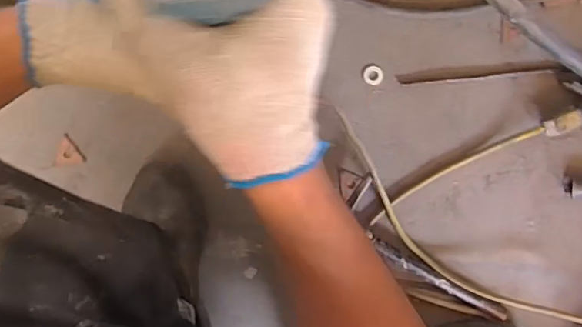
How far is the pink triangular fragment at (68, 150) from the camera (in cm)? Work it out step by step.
Opposite edges: (68, 133), (68, 166)
Physical span ≈ 4.1 cm
Span in the image = 166 − 133 = 33 px
Focal length ≈ 490 px
Depth = focal length × physical span ÷ span in the image = 490 × 4.1 ÷ 33 = 60.9 cm
